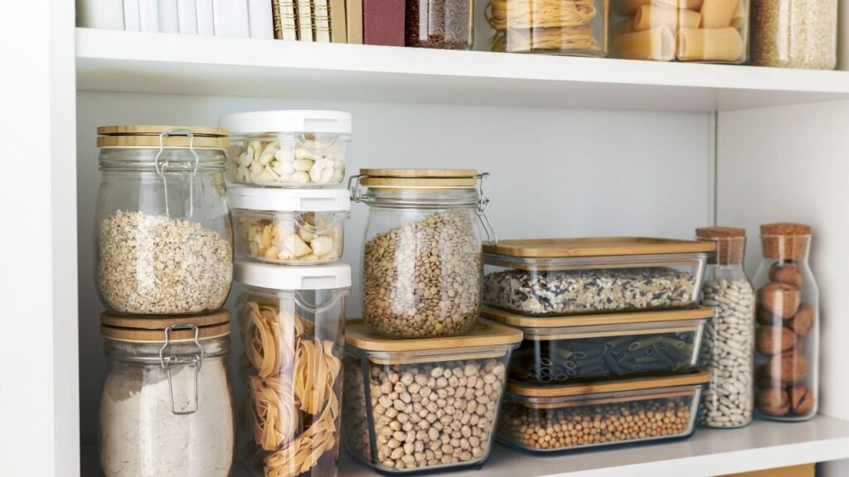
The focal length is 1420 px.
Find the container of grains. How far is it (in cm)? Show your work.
Position in the image: (592, 274)
Endpoints: (483, 279), (704, 269)
Span in pixels = sqrt((704 - 483)^2 + (279 - 269)^2) = 221 px
Physical span ≈ 19.5 cm
Depth = focal length * physical span / span in pixels = 1420 * 19.5 / 221 = 125.3 cm
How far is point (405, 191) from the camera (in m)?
1.173
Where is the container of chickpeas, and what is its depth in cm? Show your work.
Position in the image: (601, 411)
Endpoints: (499, 423), (698, 402)
Span in pixels = sqrt((698 - 499)^2 + (423 - 402)^2) = 200 px
Physical span ≈ 17.5 cm
Depth = focal length * physical span / span in pixels = 1420 * 17.5 / 200 = 124.2 cm
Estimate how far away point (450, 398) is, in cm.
116.2
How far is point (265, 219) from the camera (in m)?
1.131
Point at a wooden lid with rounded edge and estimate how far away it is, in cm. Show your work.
Position in the image: (608, 384)
Endpoints: (508, 391), (709, 378)
Span in pixels = sqrt((709 - 508)^2 + (391 - 378)^2) = 201 px
Physical span ≈ 17.6 cm
Depth = focal length * physical span / span in pixels = 1420 * 17.6 / 201 = 124.3 cm
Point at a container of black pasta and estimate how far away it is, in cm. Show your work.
Position in the image: (603, 344)
Endpoints: (515, 352), (701, 337)
Span in pixels = sqrt((701 - 515)^2 + (352 - 337)^2) = 187 px
Physical span ≈ 16.4 cm
Depth = focal length * physical span / span in pixels = 1420 * 16.4 / 187 = 124.5 cm
